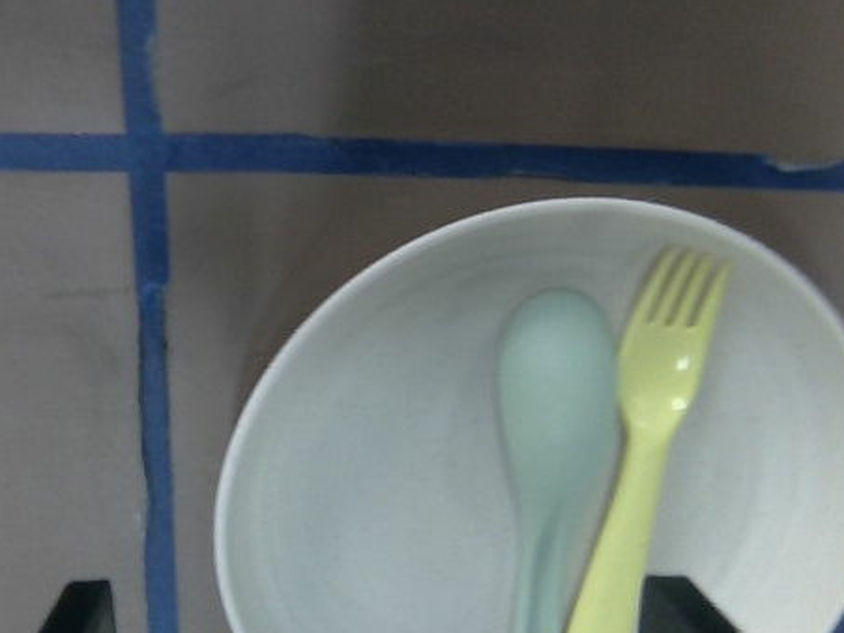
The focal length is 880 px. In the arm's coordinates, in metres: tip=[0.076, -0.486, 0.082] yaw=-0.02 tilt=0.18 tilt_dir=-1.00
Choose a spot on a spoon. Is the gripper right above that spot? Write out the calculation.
Spoon: pixel (556, 356)
Going straight down, the gripper lands at: (324, 397)
Error right in the picture ≈ 0.068 m
Error up in the picture ≈ 0.008 m
Picture right, in the arm's axes = (cos(yaw), sin(yaw)) = (cos(-0.02), sin(-0.02)) = (1.000, -0.020)
Picture up, in the arm's axes = (-sin(yaw), cos(yaw)) = (0.020, 1.000)
Move = error right × picture right + error up × picture up = 0.068 × (1.000, -0.020) + 0.008 × (0.020, 1.000) = (0.068, 0.007) m
Target = tip + move = (0.076, -0.486) + (0.068, 0.007) = (0.144, -0.479) m
Length of the move = √(0.068² + 0.007²) = 0.068 m
Lined up (within 0.02 m)? 0.068 ≥ 0.02, so no
